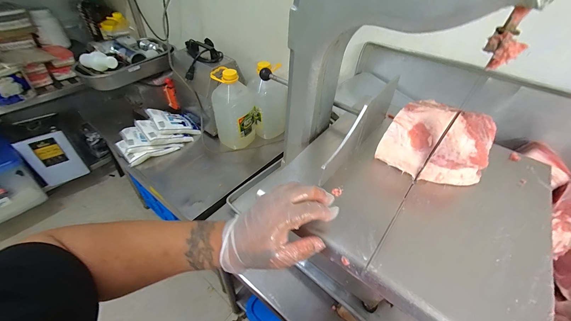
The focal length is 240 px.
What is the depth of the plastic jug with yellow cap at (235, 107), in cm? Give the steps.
Opposite edges: (224, 67), (241, 149)
Actual size ≈ 33.5 cm
Size in the image = √((241 − 224)² + (149 − 67)²) = 84 px
Depth = focal length × actual size ÷ size in the image = 240 × 33.5 ÷ 84 = 95.7 cm
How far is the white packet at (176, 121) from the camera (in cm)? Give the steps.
Opposite edges: (149, 119), (200, 130)
Actual size ≈ 22.2 cm
Size in the image = √((200 − 149)² + (130 − 119)²) = 52 px
Depth = focal length × actual size ÷ size in the image = 240 × 22.2 ÷ 52 = 102.5 cm
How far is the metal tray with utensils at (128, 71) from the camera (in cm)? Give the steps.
Opposite edges: (79, 77), (170, 66)
Actual size ≈ 36.7 cm
Size in the image = √((170 − 79)² + (77 − 66)²) = 92 px
Depth = focal length × actual size ÷ size in the image = 240 × 36.7 ÷ 92 = 95.7 cm
